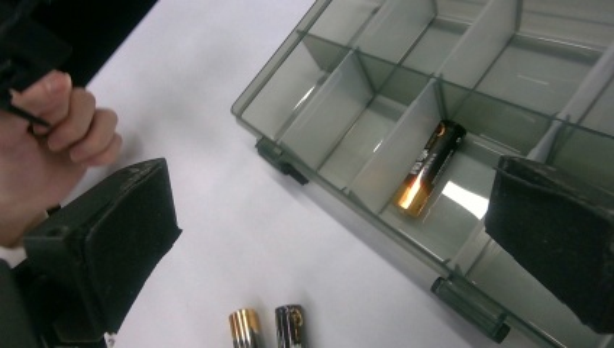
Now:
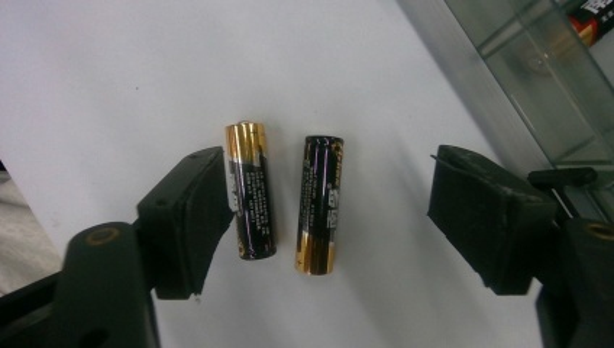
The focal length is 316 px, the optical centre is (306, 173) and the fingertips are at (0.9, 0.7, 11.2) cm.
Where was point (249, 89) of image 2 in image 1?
[246, 285]
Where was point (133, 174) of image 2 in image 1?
out of view
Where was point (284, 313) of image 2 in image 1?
out of view
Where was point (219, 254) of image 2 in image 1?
out of view
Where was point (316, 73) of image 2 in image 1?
[281, 263]
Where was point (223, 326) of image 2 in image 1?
out of view
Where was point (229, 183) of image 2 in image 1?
out of view
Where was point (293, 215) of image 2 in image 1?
out of view
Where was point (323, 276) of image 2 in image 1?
out of view
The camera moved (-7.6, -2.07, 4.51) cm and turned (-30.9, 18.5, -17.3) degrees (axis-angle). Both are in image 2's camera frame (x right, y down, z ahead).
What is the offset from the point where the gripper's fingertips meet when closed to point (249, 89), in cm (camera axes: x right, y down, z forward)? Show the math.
In image 1: (246, 285)
Lens distortion: small
Corrected for the turn = (246, 285) rotated by (30.9, -18.5, 17.3) degrees = (123, 71)
Parallax in x = 123 - 249 = -126 px
Pixels from centre = 123 - 306 = -183 px
Depth = (focal length * move right - pixels from centre * move ahead) / parallax = (316 * (-7.6) - (-183) * 4.51) / (-126) = (-2401.6 - (-825.33)) / (-126) = -1576.27 / (-126) = 12.5 cm
Right of the camera = (x - centre x) * depth / focal length = (249 - 306) * 12.5 / 316 = -2.3 cm
Down from the camera = (y - centre y) * depth / focal length = (89 - 173) * 12.5 / 316 = -3.3 cm
From the fingertips = (right, down, depth) - fingertips = (-2.3, -3.3, 12.5) - (0.9, 0.7, 11.2) = (-3.2, -4.0, 1.3) cm
Between the fingers? no
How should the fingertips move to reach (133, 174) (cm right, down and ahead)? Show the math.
In image 1: out of view, so can't triangulate
Depth by eye ~ 13.0 cm
Right of the camera = (x - centre x) * depth / focal length = (133 - 306) * 13.0 / 316 = -7.1 cm
Down from the camera = (y - centre y) * depth / focal length = (174 - 173) * 13.0 / 316 = 0.0 cm
From the fingertips = (right, down, depth) - fingertips = (-7.1, 0.0, 13.0) - (0.9, 0.7, 11.2) = (-8.0, -0.7, 1.8) cm
Between the fingers? no
